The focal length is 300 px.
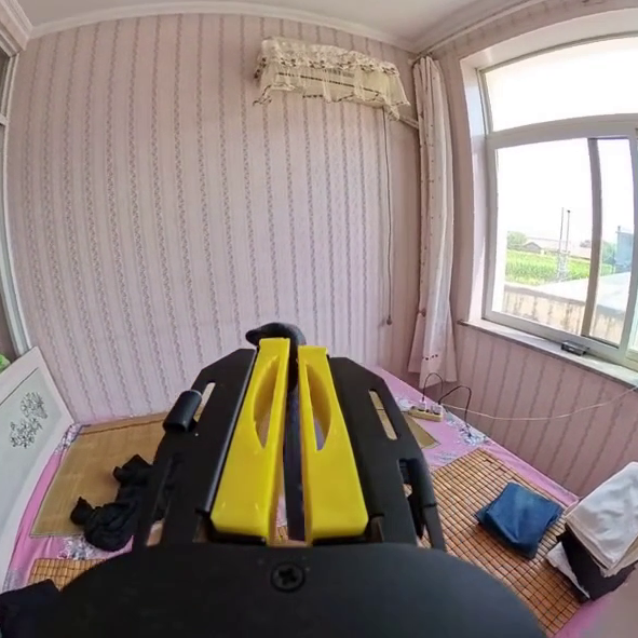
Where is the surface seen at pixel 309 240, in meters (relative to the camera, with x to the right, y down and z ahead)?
(-0.063, -0.537, 2.030)

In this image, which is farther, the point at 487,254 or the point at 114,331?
the point at 487,254

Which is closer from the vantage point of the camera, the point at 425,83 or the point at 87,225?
the point at 87,225

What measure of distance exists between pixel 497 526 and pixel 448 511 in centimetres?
21.9

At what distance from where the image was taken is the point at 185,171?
1.619 m

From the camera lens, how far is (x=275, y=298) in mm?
2033

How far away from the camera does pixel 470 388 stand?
2.190m

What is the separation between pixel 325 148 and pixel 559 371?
82.52 inches

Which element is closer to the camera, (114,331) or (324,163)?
(114,331)

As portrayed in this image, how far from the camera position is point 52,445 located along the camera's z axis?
1.233 meters

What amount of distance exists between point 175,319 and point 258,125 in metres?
1.362

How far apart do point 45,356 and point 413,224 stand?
2.852 metres

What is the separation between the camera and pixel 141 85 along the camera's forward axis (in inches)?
53.54

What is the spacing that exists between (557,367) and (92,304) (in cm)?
290.5

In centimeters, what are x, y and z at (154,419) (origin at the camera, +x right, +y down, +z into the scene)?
(-104.7, 63.6, 169.0)

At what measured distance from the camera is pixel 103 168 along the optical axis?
1.407 metres

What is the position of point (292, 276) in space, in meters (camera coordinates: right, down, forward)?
(-0.182, -0.287, 2.042)

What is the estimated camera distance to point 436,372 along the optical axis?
7.532 ft

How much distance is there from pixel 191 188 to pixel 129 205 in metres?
0.398

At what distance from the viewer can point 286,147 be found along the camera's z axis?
5.973 ft

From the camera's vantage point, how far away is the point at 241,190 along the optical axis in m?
1.783
